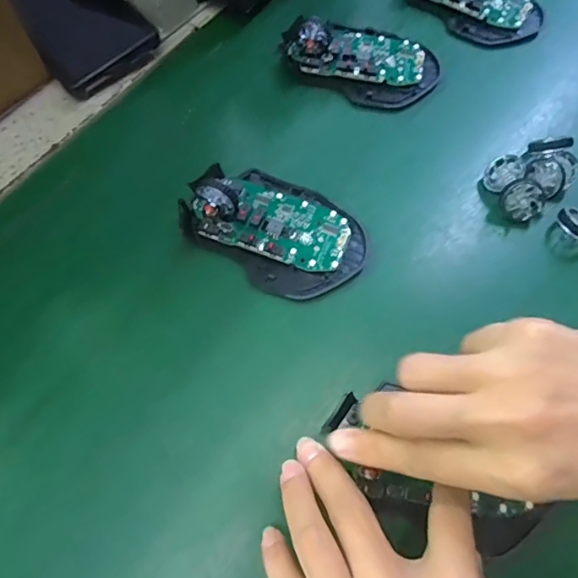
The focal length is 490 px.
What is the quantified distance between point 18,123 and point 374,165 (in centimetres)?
26.0

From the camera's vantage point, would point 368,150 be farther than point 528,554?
Yes

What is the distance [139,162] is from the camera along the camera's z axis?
1.174 feet

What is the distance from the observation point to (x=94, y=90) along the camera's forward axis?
0.362m

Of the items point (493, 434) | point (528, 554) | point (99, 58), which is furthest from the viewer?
point (99, 58)

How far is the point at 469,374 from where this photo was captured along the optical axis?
0.188m

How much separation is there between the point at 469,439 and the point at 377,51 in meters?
0.301

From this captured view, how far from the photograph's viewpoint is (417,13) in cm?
40.1

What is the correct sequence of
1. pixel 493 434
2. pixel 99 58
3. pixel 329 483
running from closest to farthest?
pixel 493 434 < pixel 329 483 < pixel 99 58

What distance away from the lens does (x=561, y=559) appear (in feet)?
0.984

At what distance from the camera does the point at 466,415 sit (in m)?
0.183

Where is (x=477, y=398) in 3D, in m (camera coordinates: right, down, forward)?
(0.071, 0.041, 0.183)

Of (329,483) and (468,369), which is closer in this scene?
(468,369)

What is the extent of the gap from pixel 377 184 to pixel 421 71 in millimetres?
89

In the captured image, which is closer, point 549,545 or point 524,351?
point 524,351

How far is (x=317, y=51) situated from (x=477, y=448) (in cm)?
29.6

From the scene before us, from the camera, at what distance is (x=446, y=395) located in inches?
7.45

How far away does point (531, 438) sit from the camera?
0.172 meters

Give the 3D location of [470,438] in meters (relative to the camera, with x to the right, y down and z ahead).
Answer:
(0.068, 0.056, 0.183)

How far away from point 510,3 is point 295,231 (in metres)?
0.278

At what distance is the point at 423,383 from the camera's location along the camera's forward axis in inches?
7.72

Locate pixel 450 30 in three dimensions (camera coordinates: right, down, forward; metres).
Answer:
(0.131, -0.209, 0.394)

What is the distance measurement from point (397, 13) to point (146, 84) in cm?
21.6
